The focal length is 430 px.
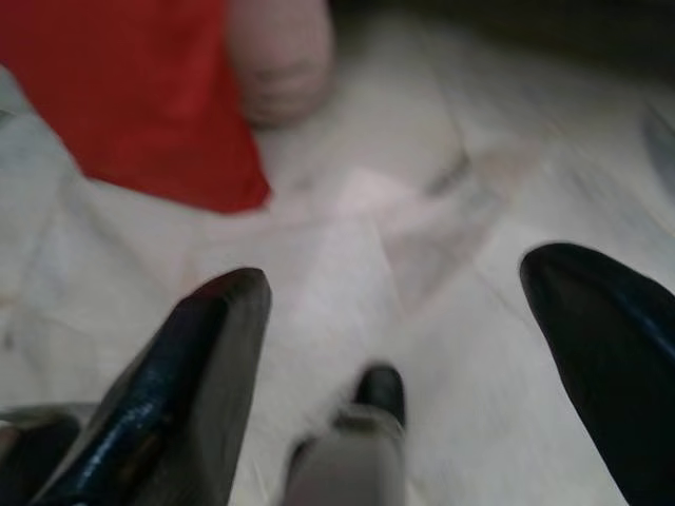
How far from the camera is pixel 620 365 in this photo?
70 mm

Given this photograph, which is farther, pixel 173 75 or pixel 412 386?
pixel 412 386

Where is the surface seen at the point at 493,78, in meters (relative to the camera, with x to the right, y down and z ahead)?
(0.277, -0.302, 0.754)

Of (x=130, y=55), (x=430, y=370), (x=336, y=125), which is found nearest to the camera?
(x=130, y=55)

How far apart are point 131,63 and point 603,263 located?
0.449 m

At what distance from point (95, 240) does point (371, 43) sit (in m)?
0.634

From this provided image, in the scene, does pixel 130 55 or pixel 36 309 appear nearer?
pixel 130 55

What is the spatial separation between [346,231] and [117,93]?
35.8 centimetres

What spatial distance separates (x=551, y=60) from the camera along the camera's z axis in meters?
0.778

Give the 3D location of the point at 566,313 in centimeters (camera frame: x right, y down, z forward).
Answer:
(4.5, 1.3, 8.3)

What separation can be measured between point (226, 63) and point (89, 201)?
0.497m

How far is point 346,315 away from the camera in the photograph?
65.3cm

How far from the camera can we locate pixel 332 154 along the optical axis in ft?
2.322

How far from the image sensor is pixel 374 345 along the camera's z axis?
0.643 metres

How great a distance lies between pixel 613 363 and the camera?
71 millimetres

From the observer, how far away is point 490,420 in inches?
24.11

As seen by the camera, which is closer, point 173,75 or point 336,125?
point 173,75

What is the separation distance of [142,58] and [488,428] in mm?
630

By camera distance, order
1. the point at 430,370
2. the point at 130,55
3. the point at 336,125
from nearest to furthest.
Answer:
the point at 130,55 < the point at 430,370 < the point at 336,125

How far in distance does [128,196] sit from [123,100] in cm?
36.3

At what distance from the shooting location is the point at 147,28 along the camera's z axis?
14.75 inches

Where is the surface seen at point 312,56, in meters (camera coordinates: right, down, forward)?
(-0.033, -0.258, 0.571)

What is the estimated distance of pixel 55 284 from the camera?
0.792m
